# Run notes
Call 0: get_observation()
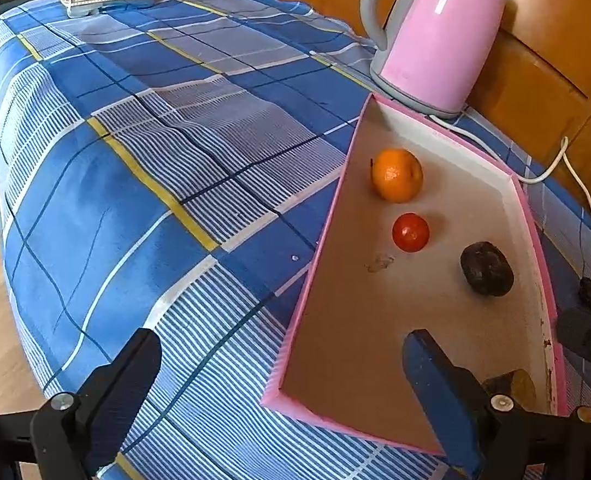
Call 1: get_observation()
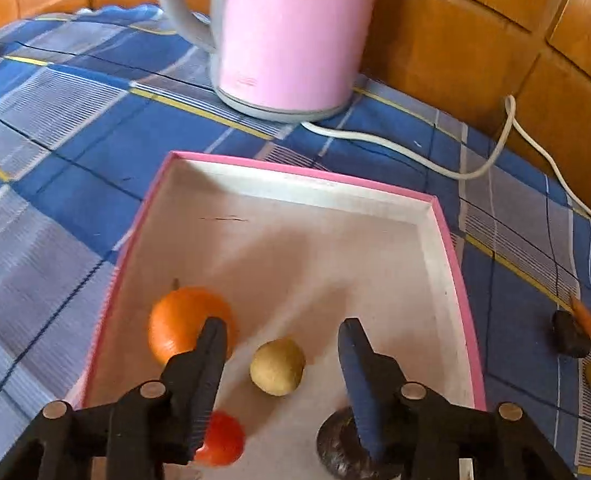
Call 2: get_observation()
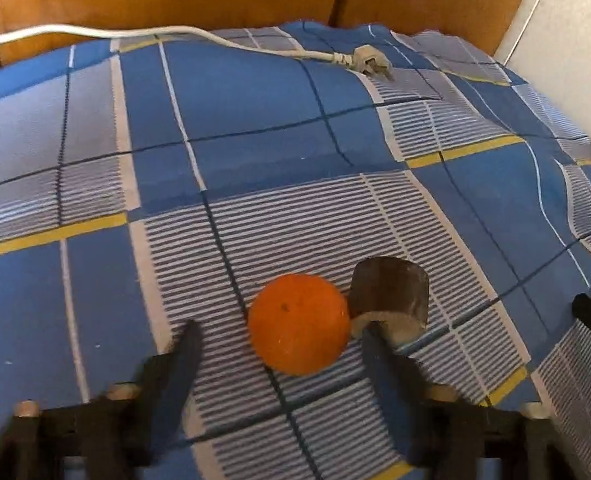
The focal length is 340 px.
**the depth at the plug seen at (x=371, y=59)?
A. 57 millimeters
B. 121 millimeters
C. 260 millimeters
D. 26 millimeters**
C.

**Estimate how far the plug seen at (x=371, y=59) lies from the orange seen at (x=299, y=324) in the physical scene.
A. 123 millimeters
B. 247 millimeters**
B.

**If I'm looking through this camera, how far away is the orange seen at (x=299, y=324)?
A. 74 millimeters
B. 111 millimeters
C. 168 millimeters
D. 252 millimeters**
B.

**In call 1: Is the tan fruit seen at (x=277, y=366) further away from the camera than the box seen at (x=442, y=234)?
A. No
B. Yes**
A.

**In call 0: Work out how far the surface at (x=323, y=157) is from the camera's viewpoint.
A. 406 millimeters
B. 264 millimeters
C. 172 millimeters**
B.

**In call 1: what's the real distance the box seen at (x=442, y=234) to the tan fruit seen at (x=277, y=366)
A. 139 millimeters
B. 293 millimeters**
A.

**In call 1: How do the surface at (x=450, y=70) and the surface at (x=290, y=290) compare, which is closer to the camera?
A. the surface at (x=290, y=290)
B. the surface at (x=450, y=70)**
A.

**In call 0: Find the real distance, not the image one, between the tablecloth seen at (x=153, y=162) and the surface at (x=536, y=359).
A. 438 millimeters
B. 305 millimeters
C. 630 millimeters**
B.

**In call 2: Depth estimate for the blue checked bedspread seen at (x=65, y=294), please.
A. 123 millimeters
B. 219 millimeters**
A.

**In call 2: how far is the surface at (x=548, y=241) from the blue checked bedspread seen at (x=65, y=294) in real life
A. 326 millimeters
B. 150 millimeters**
A.

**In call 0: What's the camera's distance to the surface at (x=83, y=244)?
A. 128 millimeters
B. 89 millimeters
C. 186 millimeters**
C.

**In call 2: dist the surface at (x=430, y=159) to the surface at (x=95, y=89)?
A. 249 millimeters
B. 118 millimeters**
A.

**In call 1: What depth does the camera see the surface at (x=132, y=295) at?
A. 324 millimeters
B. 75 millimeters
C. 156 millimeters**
C.

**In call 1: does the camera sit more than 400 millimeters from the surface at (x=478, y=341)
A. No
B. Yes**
A.

